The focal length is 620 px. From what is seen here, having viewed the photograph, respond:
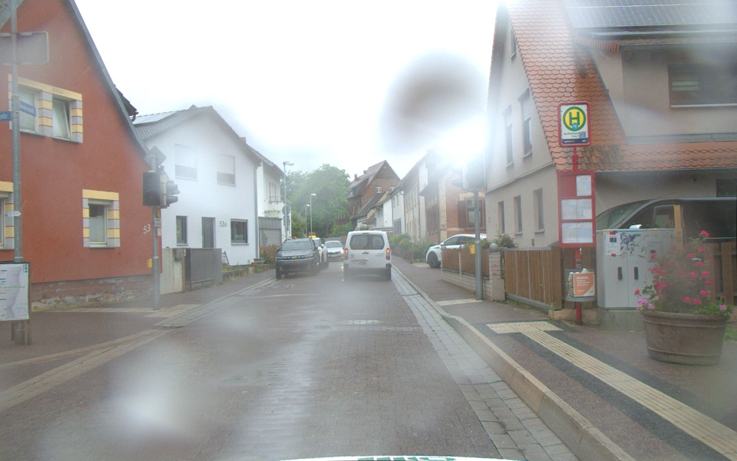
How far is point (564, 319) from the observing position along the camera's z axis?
30.0 feet

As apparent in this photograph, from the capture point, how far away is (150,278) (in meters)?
17.7

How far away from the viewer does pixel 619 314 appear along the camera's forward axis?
349 inches

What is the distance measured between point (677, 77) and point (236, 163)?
75.3ft

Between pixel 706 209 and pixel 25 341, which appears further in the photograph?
pixel 706 209

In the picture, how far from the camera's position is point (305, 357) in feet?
26.7

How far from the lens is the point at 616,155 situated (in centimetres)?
1292

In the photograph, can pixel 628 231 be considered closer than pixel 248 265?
Yes

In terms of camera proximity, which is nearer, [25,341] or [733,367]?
[733,367]

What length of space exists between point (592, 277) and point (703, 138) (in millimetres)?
6879

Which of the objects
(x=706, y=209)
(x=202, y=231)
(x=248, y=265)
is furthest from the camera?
(x=248, y=265)

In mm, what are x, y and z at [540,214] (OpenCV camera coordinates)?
(4244, -311, 15841)

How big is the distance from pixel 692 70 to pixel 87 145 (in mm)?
14531

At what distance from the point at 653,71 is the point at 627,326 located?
296 inches

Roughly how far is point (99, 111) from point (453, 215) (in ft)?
80.2

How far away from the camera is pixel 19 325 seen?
11.9m

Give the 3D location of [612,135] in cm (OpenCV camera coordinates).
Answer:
(528, -194, 1375)

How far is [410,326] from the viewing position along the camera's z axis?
10684 millimetres

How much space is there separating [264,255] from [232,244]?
350 centimetres

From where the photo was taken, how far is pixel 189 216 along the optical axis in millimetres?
28393

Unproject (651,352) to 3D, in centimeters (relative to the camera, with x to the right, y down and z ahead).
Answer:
(288, 125, 644)

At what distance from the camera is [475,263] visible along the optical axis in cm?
1545

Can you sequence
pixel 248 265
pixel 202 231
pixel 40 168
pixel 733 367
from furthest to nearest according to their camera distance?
pixel 248 265 > pixel 202 231 > pixel 40 168 > pixel 733 367
